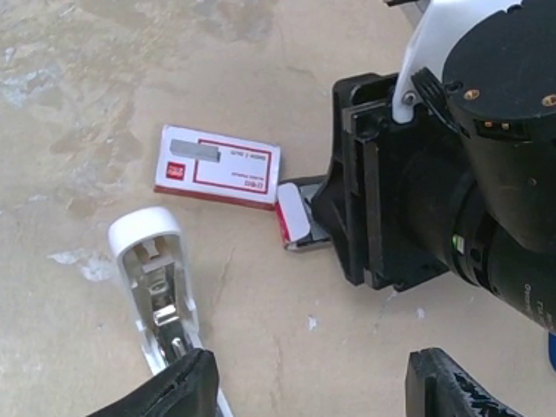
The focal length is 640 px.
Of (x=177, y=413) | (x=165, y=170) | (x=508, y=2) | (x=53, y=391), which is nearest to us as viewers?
(x=177, y=413)

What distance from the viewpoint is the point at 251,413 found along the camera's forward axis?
352 mm

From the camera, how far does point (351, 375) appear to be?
370 millimetres

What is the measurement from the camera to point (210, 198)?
14.77 inches

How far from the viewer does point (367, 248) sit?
0.296m

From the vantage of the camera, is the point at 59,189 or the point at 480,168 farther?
the point at 59,189

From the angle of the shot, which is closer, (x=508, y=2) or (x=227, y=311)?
(x=508, y=2)

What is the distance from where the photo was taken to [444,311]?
39.3 cm

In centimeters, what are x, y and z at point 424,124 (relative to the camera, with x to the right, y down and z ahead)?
(6.0, -3.4, 25.6)

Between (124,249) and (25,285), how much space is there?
12.1cm

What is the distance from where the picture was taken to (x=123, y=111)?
1.265 feet

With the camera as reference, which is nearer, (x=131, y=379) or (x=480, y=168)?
(x=480, y=168)

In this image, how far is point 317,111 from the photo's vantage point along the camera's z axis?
1.355ft

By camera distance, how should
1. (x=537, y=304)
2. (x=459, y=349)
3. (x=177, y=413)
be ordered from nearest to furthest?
(x=177, y=413), (x=537, y=304), (x=459, y=349)

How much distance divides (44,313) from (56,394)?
0.043 meters

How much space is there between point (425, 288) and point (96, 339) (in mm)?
197

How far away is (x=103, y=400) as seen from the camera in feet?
1.114

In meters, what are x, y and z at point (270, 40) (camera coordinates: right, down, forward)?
(-0.003, -0.107, 0.419)

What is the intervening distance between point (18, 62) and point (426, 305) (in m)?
0.278

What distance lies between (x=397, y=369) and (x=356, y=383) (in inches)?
1.11

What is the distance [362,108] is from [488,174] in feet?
0.302

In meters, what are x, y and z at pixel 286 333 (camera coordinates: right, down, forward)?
(0.006, 0.074, 0.369)

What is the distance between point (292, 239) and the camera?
1.201 feet
